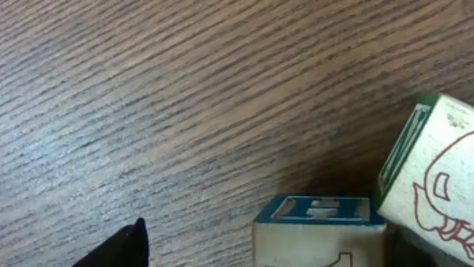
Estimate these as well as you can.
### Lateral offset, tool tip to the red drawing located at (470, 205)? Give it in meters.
My estimate is 0.041 meters right.

